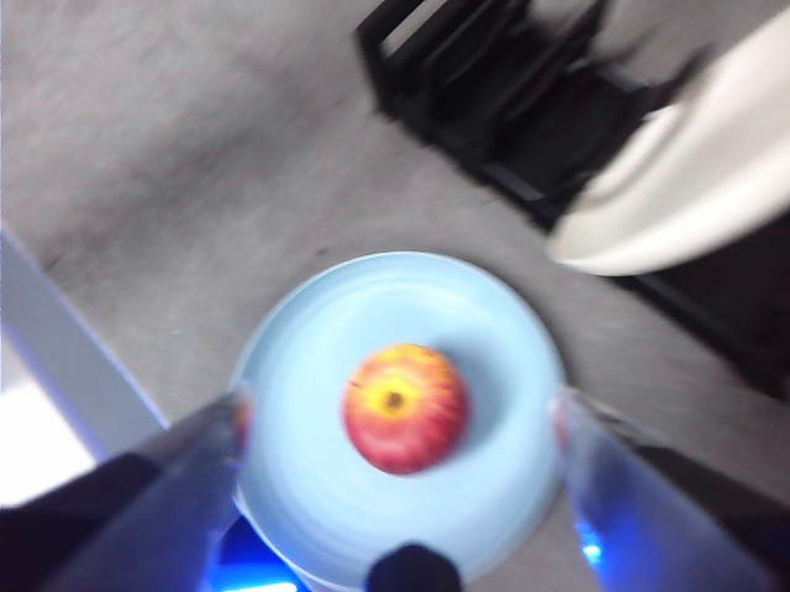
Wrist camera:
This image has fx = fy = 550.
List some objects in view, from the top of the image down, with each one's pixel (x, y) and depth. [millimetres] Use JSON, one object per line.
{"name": "black dish rack", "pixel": [528, 112], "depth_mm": 385}
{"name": "red apple", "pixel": [405, 408], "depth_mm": 281}
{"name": "light blue plate", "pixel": [304, 486], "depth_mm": 337}

